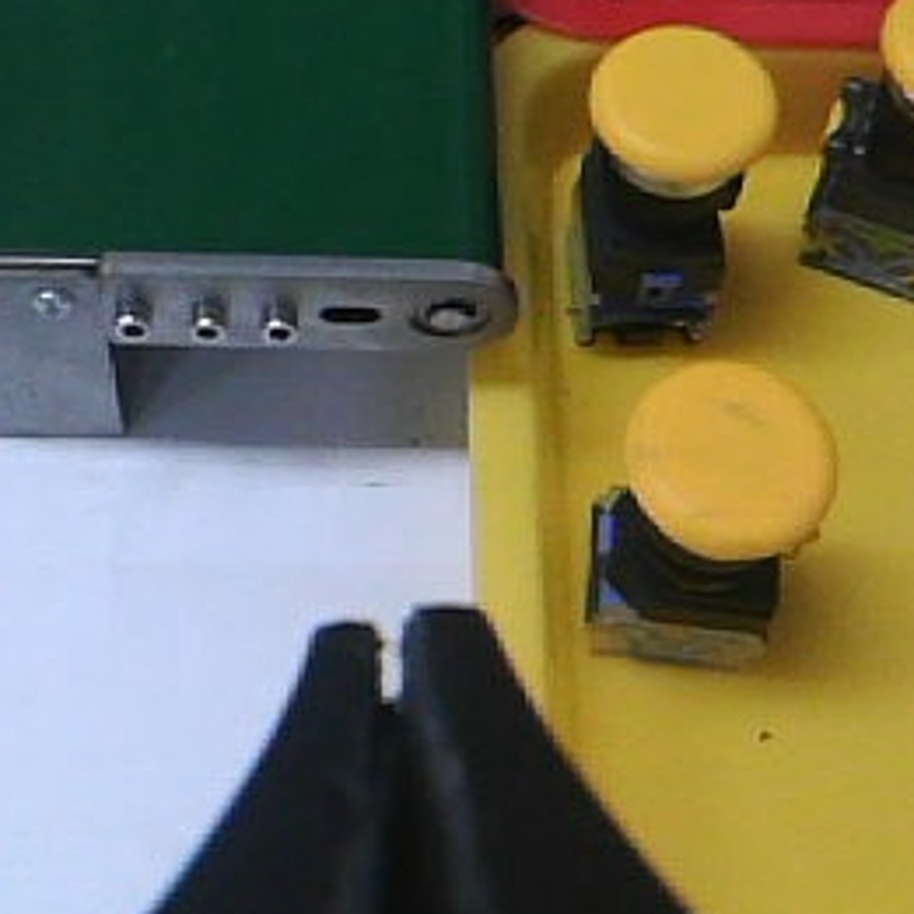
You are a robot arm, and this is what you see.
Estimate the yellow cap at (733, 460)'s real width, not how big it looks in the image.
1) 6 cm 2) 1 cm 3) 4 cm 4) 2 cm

3

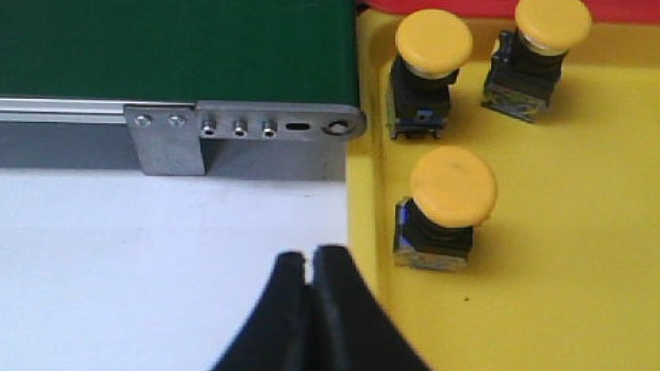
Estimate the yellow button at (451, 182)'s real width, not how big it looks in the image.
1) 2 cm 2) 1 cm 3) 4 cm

3

